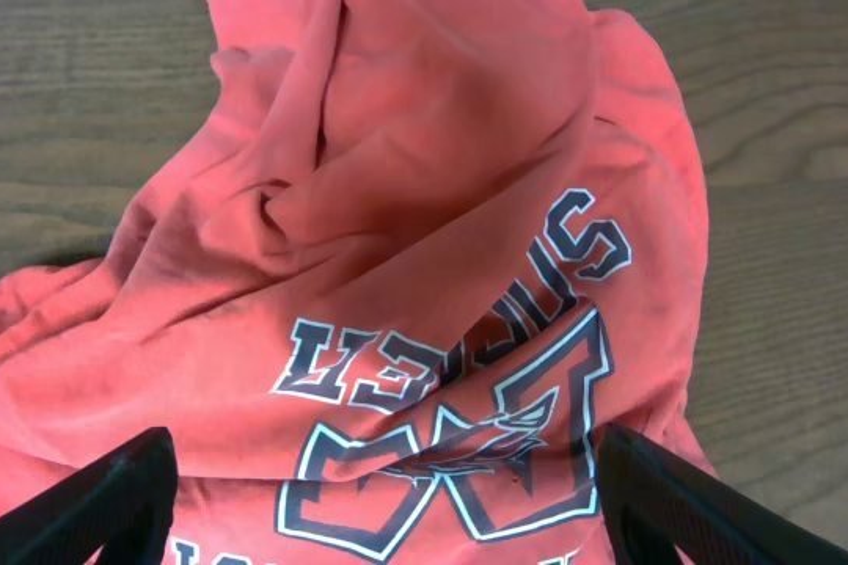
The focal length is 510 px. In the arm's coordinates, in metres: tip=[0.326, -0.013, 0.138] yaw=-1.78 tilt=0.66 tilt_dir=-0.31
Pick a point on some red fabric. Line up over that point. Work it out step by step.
Red fabric: at (423, 206)
Going straight down, the gripper lands at: (363, 431)
Error right in the image: about 0.025 m
Error up in the image: about 0.091 m
Image right, in the arm's axes = (cos(yaw), sin(yaw)) = (cos(-1.78), sin(-1.78)) = (-0.208, -0.978)
Image up, in the arm's axes = (-sin(yaw), cos(yaw)) = (0.978, -0.208)
Move = error right * image right + error up * image up = 0.025 * (-0.208, -0.978) + 0.091 * (0.978, -0.208) = (0.084, -0.043) m
New position = tip + move = (0.326, -0.013) + (0.084, -0.043) = (0.410, -0.056) m
Length of the move = sqrt(0.084^2 + (-0.043)^2) = 0.094 m
Lined up to begin with (within 0.02 m)? 0.094 >= 0.02, so no
